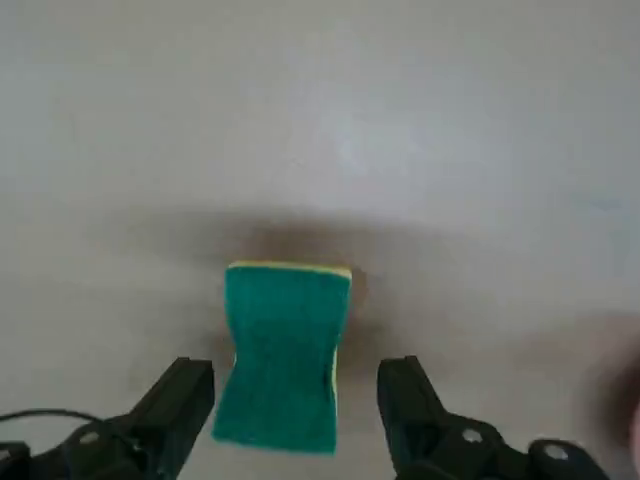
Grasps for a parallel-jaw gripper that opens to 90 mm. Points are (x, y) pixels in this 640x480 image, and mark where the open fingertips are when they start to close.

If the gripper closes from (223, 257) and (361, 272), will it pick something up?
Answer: No

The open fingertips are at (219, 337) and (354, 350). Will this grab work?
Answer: Yes

